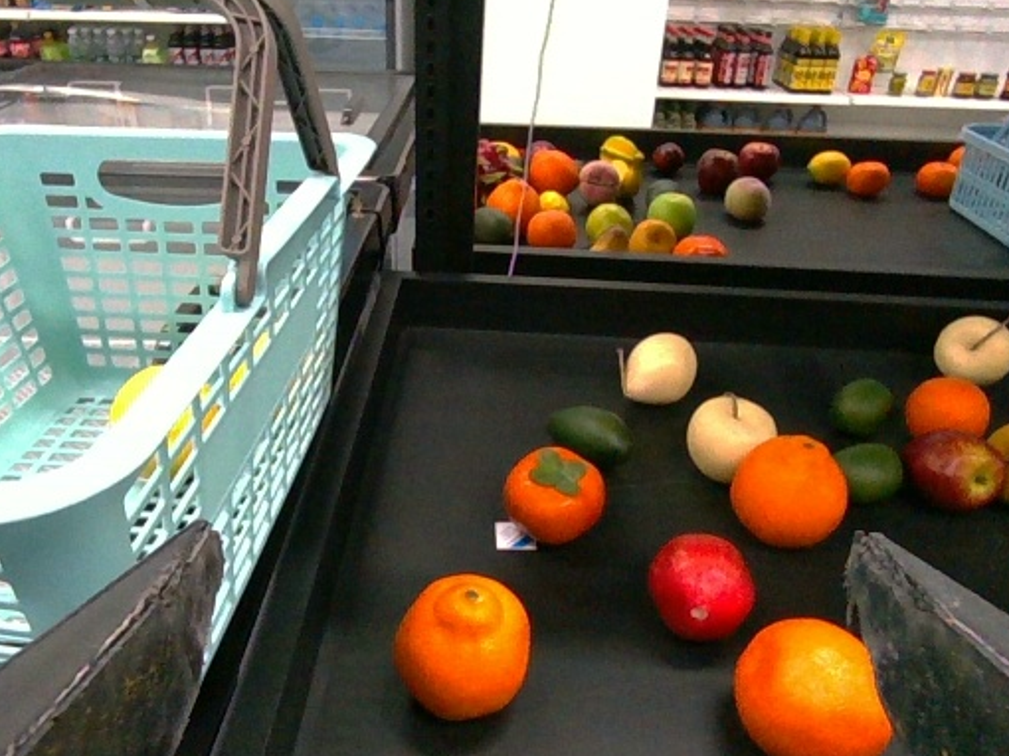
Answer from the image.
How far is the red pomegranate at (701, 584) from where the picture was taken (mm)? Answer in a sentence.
In this image, the depth of the red pomegranate at (701, 584) is roughly 577 mm.

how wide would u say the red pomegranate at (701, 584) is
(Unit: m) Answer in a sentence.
Measured across, the red pomegranate at (701, 584) comes to 0.076 m.

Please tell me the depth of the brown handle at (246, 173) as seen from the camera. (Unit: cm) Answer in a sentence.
Relative to the camera, the brown handle at (246, 173) sits at a depth of 29.7 cm.

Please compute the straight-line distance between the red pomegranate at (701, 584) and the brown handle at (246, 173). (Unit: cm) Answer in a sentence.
The Euclidean distance from the red pomegranate at (701, 584) to the brown handle at (246, 173) measures 44.1 cm.

